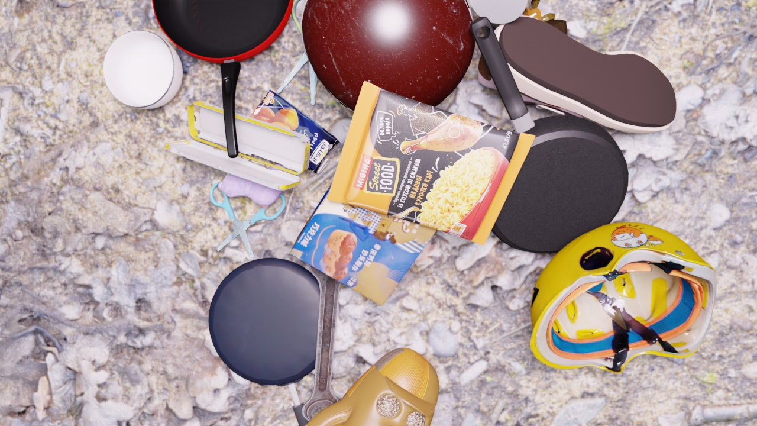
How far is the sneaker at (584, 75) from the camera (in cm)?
76.7
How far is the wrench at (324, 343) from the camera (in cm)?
81.7
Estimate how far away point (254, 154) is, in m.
0.75
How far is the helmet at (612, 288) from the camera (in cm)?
73.2
